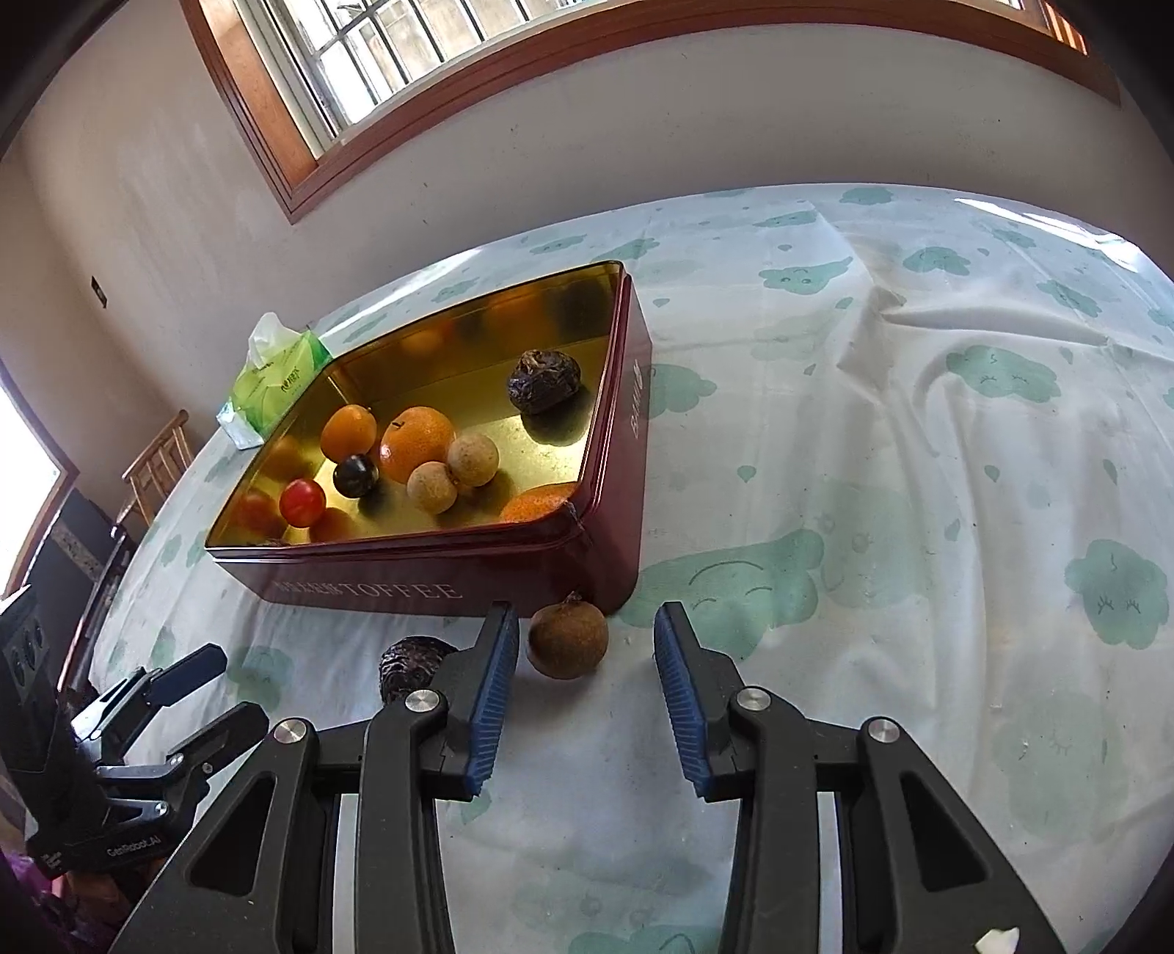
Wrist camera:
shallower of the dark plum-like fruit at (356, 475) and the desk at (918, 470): The desk.
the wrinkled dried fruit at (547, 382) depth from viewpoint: 21.2 cm.
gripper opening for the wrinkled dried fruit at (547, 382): 3.8 cm.
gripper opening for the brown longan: 2.5 cm.
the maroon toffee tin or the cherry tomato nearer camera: The maroon toffee tin.
